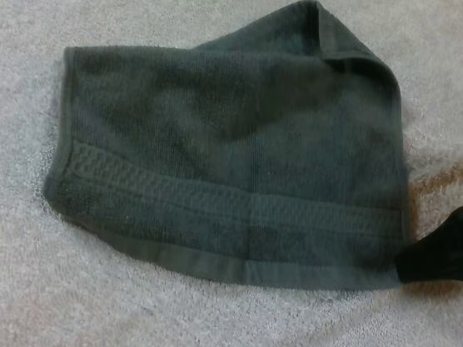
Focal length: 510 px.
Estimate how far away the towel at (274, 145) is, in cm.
39.0
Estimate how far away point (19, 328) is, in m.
0.296
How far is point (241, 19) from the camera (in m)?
0.426
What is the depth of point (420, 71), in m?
0.467
